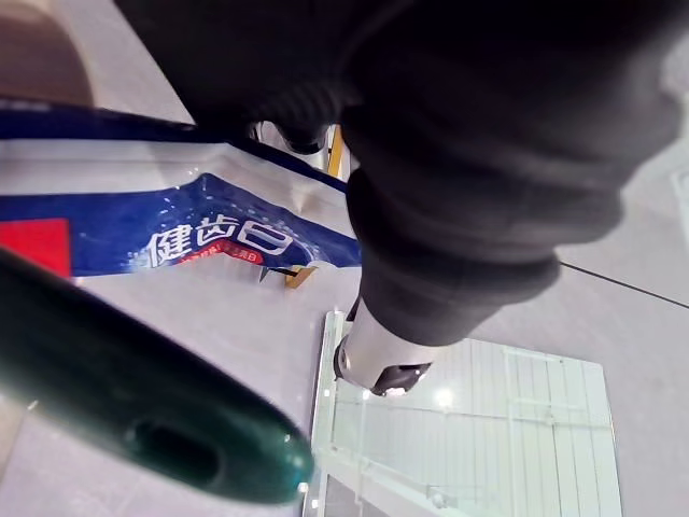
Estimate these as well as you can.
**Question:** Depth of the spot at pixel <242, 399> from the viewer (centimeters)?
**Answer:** 7.3 cm

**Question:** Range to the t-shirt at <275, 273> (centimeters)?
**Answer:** No t-shirt in view

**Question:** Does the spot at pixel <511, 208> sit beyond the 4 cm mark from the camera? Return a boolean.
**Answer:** True

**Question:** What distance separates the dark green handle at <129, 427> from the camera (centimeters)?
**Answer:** 6.1 cm

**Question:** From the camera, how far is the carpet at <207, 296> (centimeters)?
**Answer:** Not in view

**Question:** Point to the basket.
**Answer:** Not in this picture

